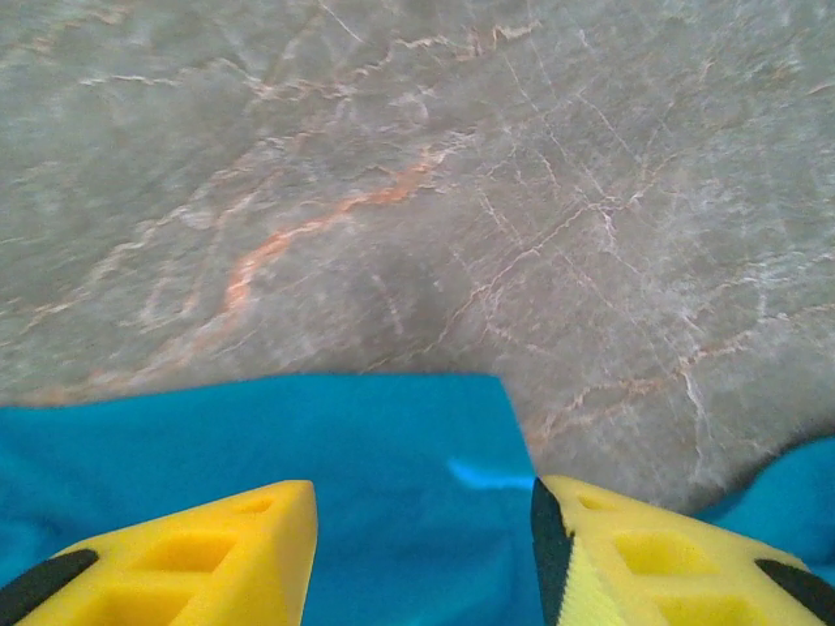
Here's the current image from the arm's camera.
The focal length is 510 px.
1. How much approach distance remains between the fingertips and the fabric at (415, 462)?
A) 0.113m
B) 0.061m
B) 0.061m
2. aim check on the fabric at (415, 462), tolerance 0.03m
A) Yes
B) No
B) No
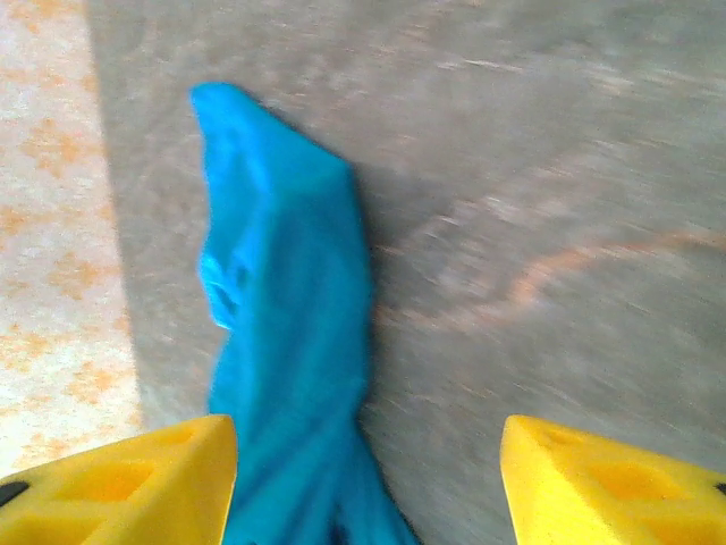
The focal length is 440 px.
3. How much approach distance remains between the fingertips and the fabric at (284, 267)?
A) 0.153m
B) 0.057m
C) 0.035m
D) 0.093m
D) 0.093m
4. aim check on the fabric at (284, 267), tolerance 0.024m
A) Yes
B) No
B) No
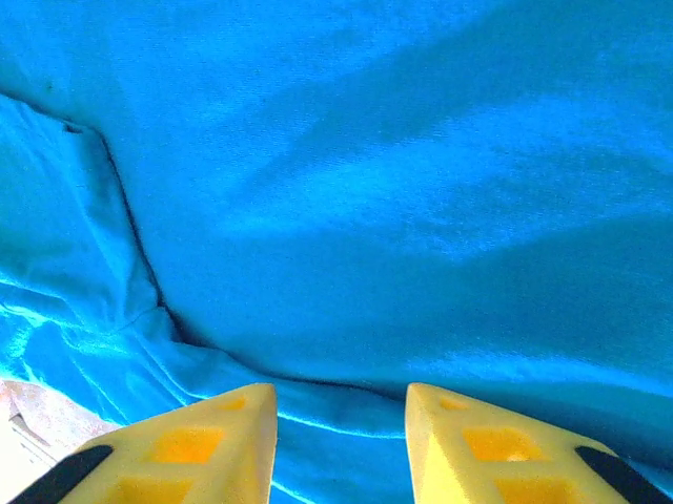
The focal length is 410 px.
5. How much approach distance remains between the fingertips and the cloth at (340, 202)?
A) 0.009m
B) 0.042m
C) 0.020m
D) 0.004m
B) 0.042m
